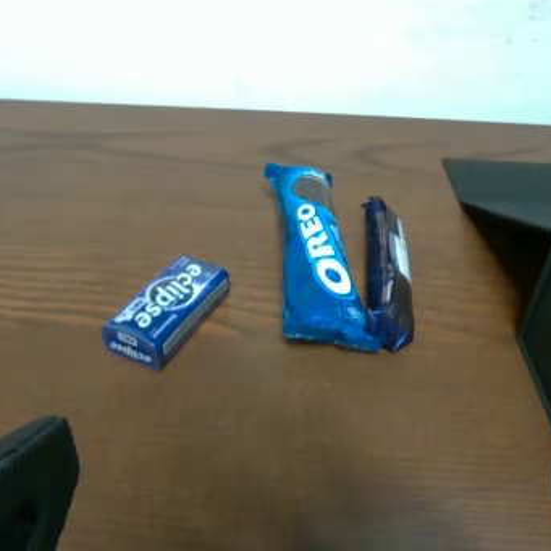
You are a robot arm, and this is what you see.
(1) With the camera looking straight north, which compass direction, west or east, leads from the small blue Eclipse gum packet seen at x=149, y=330 toward the blue Oreo packet seen at x=325, y=314?
Solution: east
(2) Making a two-panel strip of the blue Oreo packet seen at x=325, y=314 and the small blue Eclipse gum packet seen at x=149, y=330 arranged as they are in the photo, which panel goes on the left, the small blue Eclipse gum packet seen at x=149, y=330 or the blue Oreo packet seen at x=325, y=314?
Solution: the small blue Eclipse gum packet
